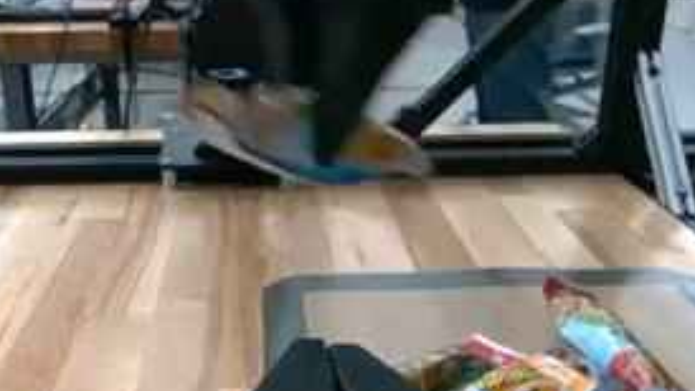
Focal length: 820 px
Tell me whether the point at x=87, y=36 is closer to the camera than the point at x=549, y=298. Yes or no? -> No.
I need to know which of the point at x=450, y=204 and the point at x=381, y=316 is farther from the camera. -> The point at x=450, y=204, by depth.
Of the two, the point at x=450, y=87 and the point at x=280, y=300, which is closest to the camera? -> The point at x=280, y=300, it seems.
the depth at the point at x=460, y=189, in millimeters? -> 747 mm, roughly.
